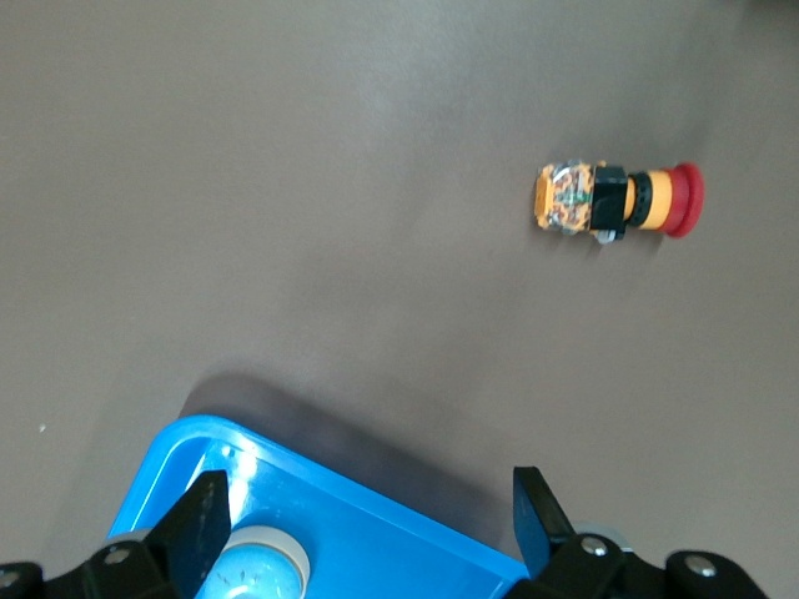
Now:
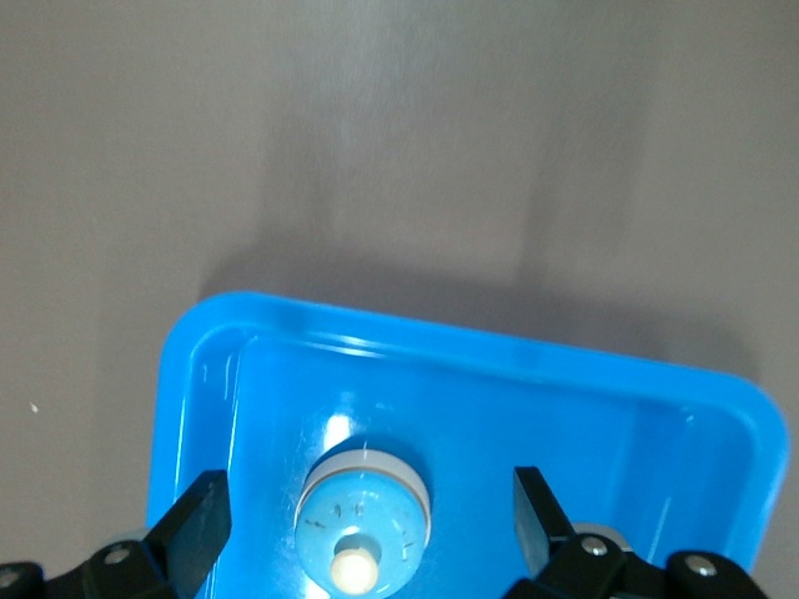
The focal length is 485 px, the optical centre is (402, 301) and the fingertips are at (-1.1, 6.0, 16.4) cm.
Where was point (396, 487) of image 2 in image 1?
[287, 566]
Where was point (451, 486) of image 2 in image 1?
[328, 569]
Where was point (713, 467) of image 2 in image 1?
out of view
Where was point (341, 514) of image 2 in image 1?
[244, 578]
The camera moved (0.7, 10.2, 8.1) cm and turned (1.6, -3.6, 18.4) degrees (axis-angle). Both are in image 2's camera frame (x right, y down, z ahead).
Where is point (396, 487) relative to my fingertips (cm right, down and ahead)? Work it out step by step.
In image 1: (287, 566)
Lens distortion: small
Without the rotation = (287, 566) rotated by (-1.6, 3.6, -18.4) degrees = (409, 600)
Disparity in y = 600 − 487 = 113 px
Pixels from centre = 600 − 301 = 299 px
Depth = (focal length × move down − pixels from centre × move ahead) / disparity = (485 × 10.2 − 299 × 8.1) / 113 = (4947 − 2421.9) / 113 = 2525.1 / 113 = 22.3 cm
Right of the camera = (x − centre x) × depth / focal length = (396 − 402) × 22.3 / 485 = -0.3 cm
Down from the camera = (y − centre y) × depth / focal length = (487 − 301) × 22.3 / 485 = 8.6 cm
Offset = (right, down, depth) − fingertips = (-0.3, 8.6, 22.3) − (-1.1, 6.0, 16.4) = (0.8, 2.6, 5.9) cm
Between the fingers? no
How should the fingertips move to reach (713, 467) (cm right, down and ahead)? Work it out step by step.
In image 1: out of view, so can't triangulate
Depth ≈ 21.8 cm
Right of the camera ≈ 14.2 cm
Down from the camera ≈ 7.6 cm
Offset = (right, down, depth) − fingertips = (14.2, 7.6, 21.8) − (-1.1, 6.0, 16.4) = (15.3, 1.6, 5.4) cm
Between the fingers? no
